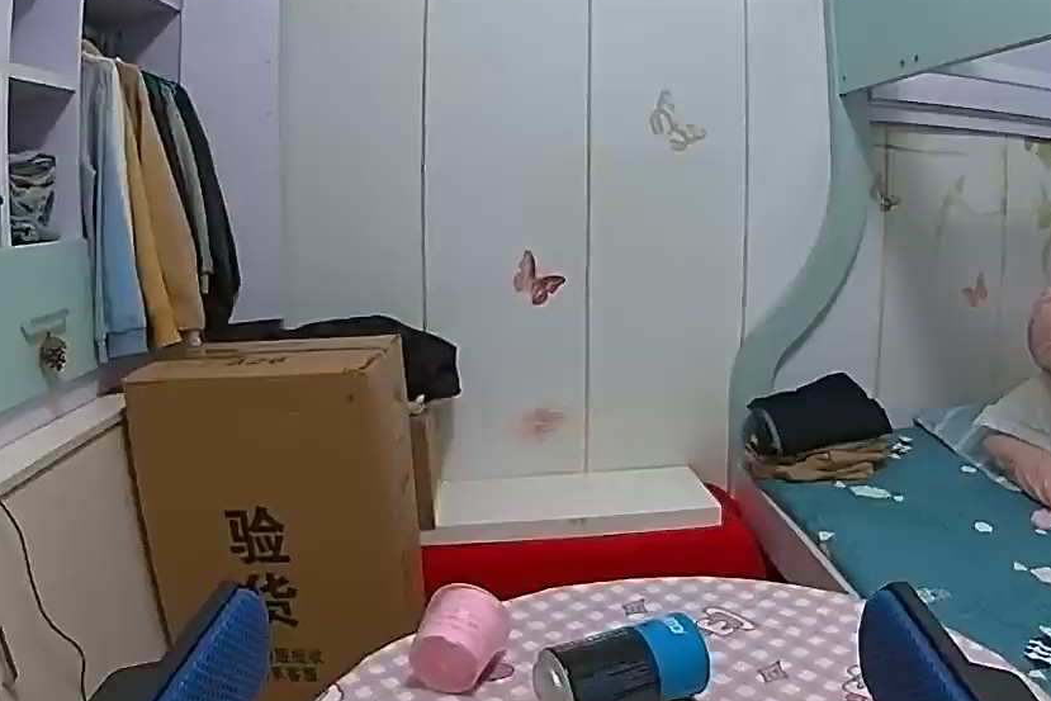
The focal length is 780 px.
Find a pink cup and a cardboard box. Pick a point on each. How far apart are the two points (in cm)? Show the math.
Pink cup: at (457, 635), depth ≈ 55.2 cm
Cardboard box: at (273, 521), depth ≈ 119.2 cm
Offset across the image ≈ 39.8 cm
Depth offset = 119.2 - 55.2 = 64.0 cm
Straight-line distance = sqrt(offset across the image^2 + depth offset^2) = sqrt(39.8^2 + 64.0^2) = 75.4 cm
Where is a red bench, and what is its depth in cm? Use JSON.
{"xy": [590, 559], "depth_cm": 161.8}
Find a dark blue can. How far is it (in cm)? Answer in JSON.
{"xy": [624, 673], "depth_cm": 49.3}
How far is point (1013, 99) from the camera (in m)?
1.844
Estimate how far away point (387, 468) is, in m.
1.251
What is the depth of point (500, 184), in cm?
183.4
